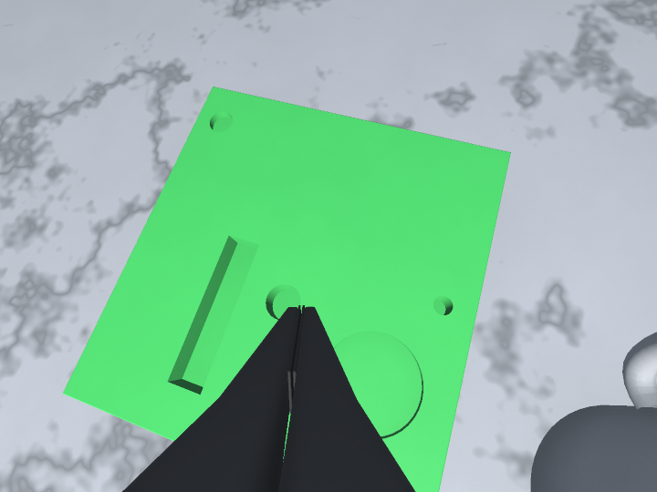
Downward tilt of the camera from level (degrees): 73
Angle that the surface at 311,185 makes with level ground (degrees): 0
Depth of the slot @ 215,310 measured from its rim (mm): 14
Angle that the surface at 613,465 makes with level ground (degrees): 87
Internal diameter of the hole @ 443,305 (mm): 9
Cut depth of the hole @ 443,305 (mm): 14
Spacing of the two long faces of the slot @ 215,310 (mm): 18
